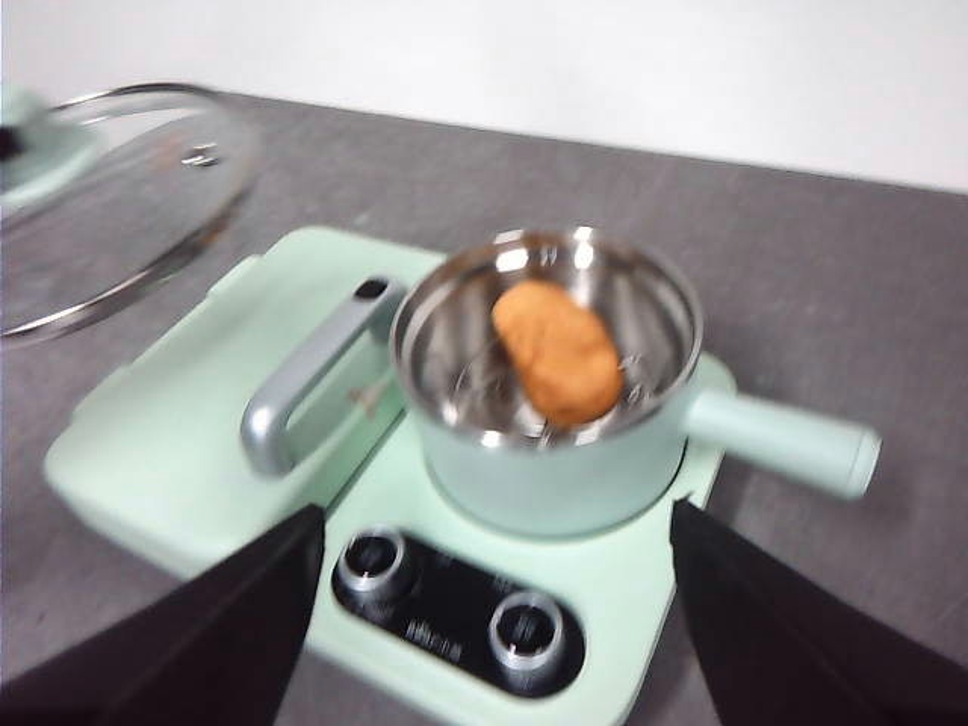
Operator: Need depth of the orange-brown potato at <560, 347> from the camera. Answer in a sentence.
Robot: From where the picture was taken, the orange-brown potato at <560, 347> is about 337 mm away.
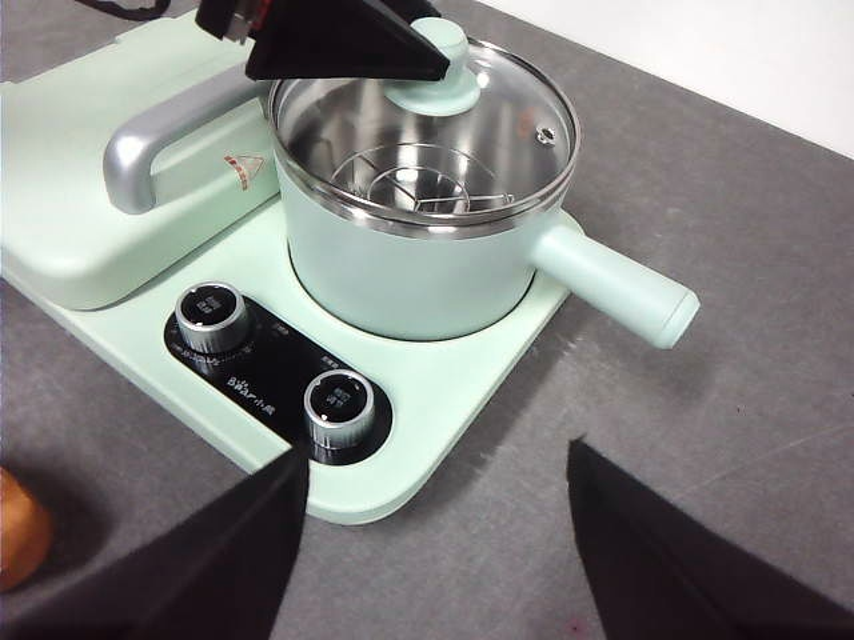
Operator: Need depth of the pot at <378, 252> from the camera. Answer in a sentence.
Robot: From where the picture was taken, the pot at <378, 252> is about 283 mm away.
